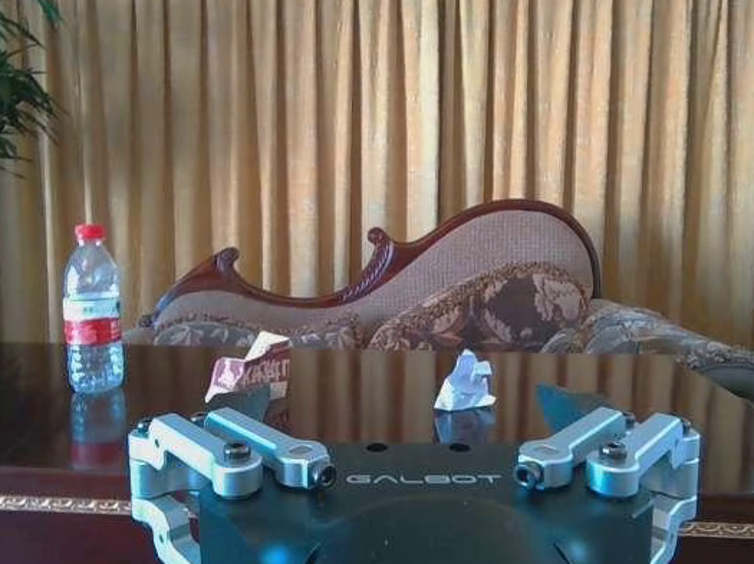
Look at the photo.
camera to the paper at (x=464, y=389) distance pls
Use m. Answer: 0.624m, roughly.
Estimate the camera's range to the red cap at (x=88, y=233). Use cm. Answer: 68.0cm from the camera.
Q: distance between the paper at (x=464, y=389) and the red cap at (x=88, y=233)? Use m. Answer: Just about 0.485m.
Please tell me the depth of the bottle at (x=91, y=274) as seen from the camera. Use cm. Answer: 67.9cm or so.
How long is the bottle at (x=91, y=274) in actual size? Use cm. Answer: Looks like 20.6cm.
